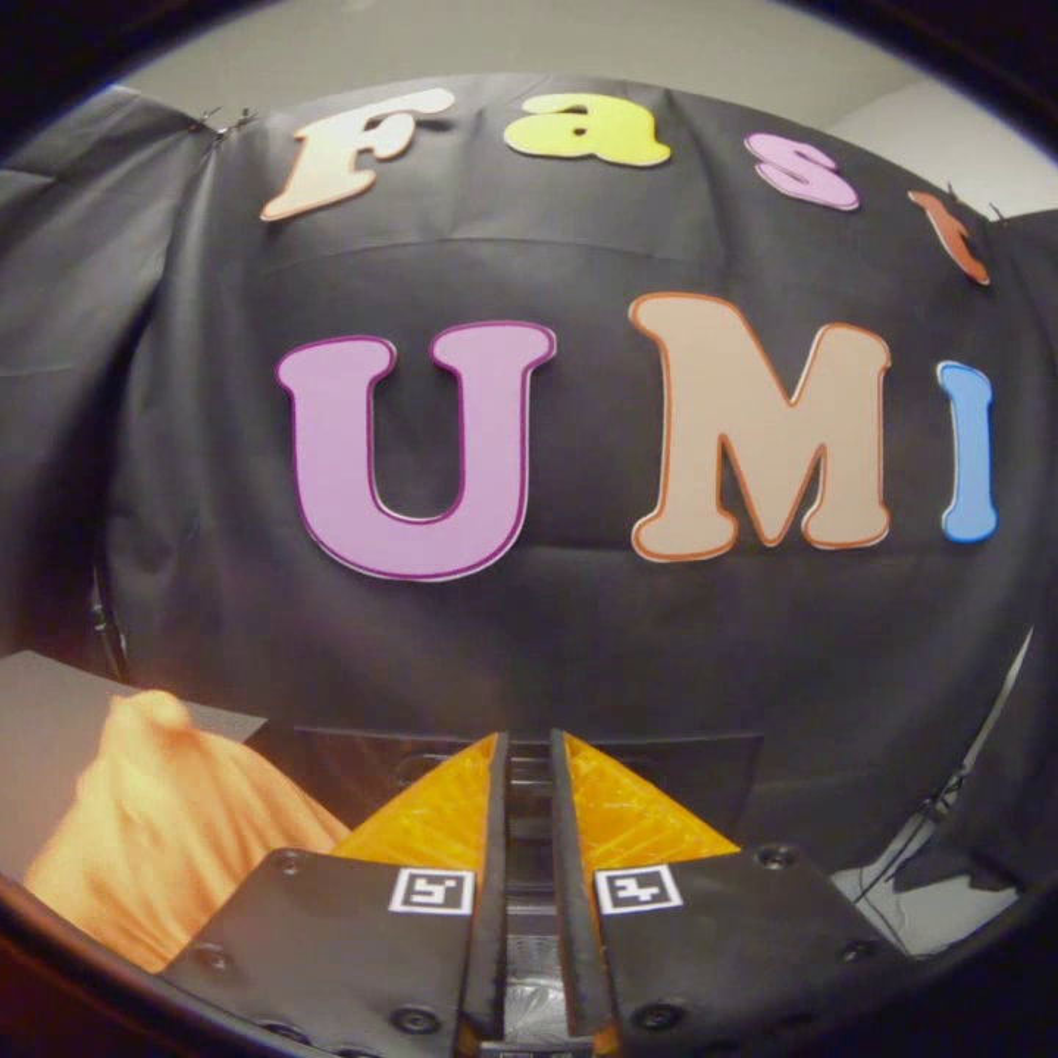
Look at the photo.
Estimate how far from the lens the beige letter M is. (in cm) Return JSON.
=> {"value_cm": 41.6}
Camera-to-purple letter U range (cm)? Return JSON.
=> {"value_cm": 44.7}
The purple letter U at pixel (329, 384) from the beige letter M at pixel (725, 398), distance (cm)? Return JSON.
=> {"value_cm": 40.2}
